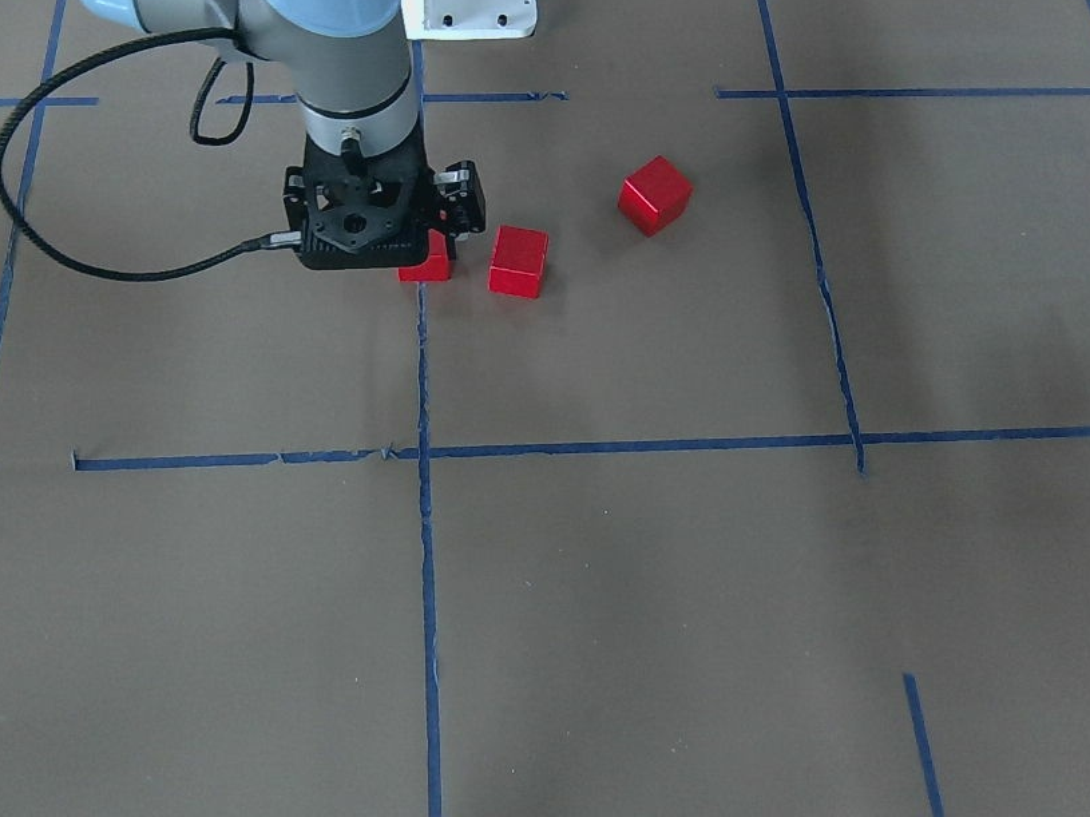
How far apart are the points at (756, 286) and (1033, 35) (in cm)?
49.6
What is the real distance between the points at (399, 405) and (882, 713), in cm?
48.2
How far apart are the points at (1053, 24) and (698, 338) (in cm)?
61.6
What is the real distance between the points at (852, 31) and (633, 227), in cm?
38.4
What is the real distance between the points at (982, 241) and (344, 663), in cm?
75.6
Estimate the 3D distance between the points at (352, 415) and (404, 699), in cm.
25.0
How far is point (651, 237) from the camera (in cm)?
93.5
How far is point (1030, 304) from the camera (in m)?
0.93
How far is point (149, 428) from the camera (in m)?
0.83
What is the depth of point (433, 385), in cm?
86.3
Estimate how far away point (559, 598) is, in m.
0.79
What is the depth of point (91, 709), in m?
0.74
